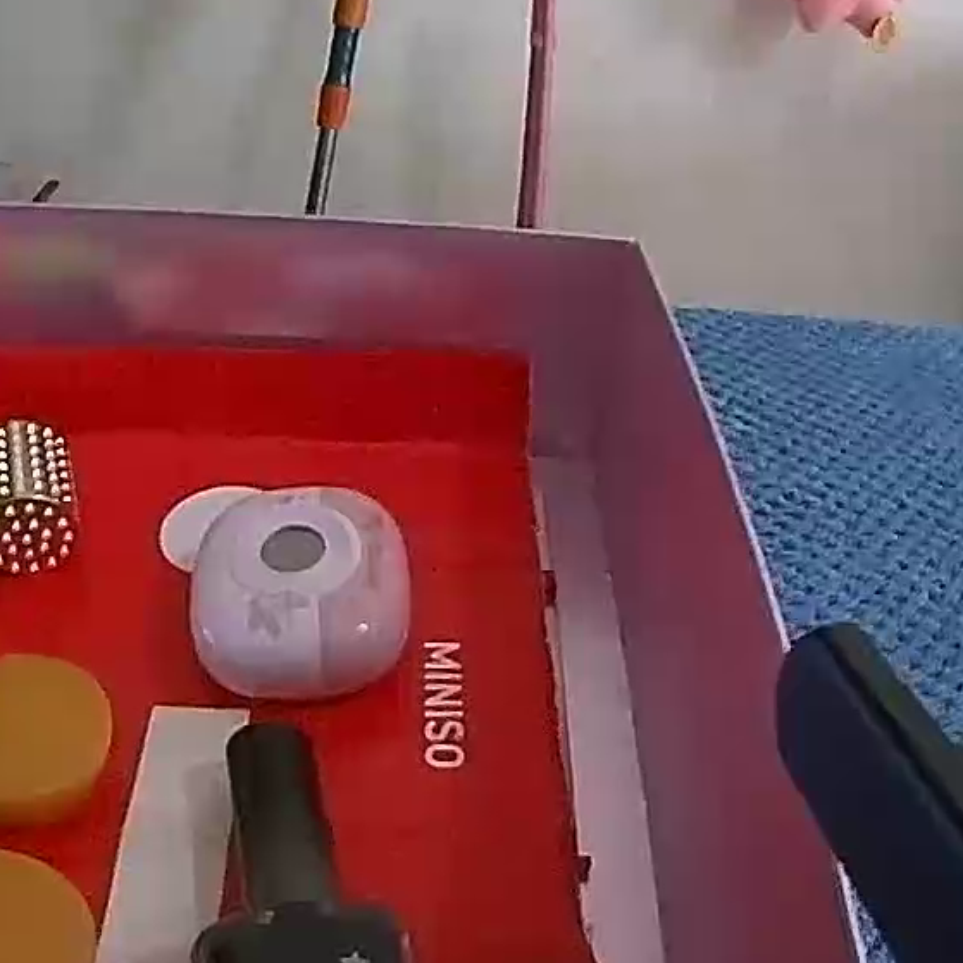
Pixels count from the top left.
**Question:** Which side is the gold studded cylinder on compared to the lilac gadget in the image, right or left?
**Answer:** left

**Question:** Moving the gold studded cylinder horizontally to reach the dark nail polish bottle: right or left?
**Answer:** right

**Question:** Is the lilac gadget less than 20 mm wide from edge to edge? (Y/N)
**Answer:** N

**Question:** The lilac gadget is the goal; which way does the dark nail polish bottle move relative to the camera: farther or closer?
**Answer:** farther

**Question:** Using the dark nail polish bottle as the baseline, is the gold studded cylinder farther from the camera or closer to it?
**Answer:** farther

